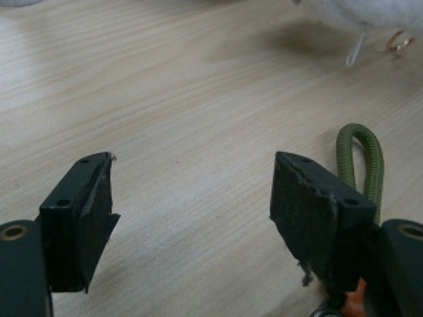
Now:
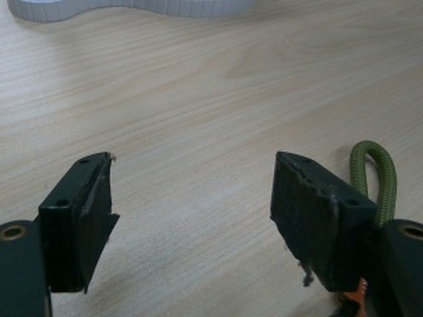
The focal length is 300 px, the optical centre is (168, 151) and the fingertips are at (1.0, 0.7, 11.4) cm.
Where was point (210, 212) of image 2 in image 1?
[192, 205]
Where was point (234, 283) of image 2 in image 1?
[218, 279]
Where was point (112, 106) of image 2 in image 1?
[88, 96]
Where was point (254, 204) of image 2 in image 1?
[238, 194]
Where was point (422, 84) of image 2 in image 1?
[409, 61]
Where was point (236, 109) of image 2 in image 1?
[218, 95]
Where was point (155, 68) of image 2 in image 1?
[133, 53]
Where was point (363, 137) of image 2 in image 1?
[349, 119]
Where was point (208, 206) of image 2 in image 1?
[191, 198]
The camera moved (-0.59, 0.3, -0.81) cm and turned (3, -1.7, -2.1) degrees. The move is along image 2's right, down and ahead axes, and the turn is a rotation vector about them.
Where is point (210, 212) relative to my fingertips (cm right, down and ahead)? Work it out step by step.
Match in image 1: (192, 205)
Lens distortion: small
With the camera's turn undone = (192, 205) rotated by (-3, 1.7, 2.1) degrees = (199, 223)
Disparity in x = 199 − 210 = -11 px
Pixels from centre = 199 − 168 = 31 px
Depth = (focal length × move right − pixels from centre × move ahead) ÷ disparity = (300 × (-0.59) − 31 × (-0.81)) ÷ (-11) = (-177 − (-25.11)) ÷ (-11) = -151.89 ÷ (-11) = 13.8 cm
Right of the camera = (x − centre x) × depth ÷ focal length = (210 − 168) × 13.8 ÷ 300 = 1.9 cm
Down from the camera = (y − centre y) × depth ÷ focal length = (212 − 151) × 13.8 ÷ 300 = 2.8 cm
Offset = (right, down, depth) − fingertips = (1.9, 2.8, 13.8) − (1.0, 0.7, 11.4) = (0.9, 2.1, 2.4) cm
Between the fingers? no
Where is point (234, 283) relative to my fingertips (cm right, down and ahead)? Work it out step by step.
Match in image 1: (218, 279)
Lens distortion: small
With the camera's turn undone = (218, 279) rotated by (-3, 1.7, 2.1) degrees = (223, 301)
Disparity in y = 301 − 283 = 18 px
Pixels from centre = 301 − 151 = 150 px
Depth = (focal length × move down − pixels from centre × move ahead) ÷ disparity = (300 × 0.3 − 150 × (-0.81)) ÷ 18 = (90 − (-121.5)) ÷ 18 = 211.5 ÷ 18 = 11.8 cm
Right of the camera = (x − centre x) × depth ÷ focal length = (234 − 168) × 11.8 ÷ 300 = 2.6 cm
Down from the camera = (y − centre y) × depth ÷ focal length = (283 − 151) × 11.8 ÷ 300 = 5.2 cm
Offset = (right, down, depth) − fingertips = (2.6, 5.2, 11.8) − (1.0, 0.7, 11.4) = (1.6, 4.5, 0.4) cm
Between the fingers? no
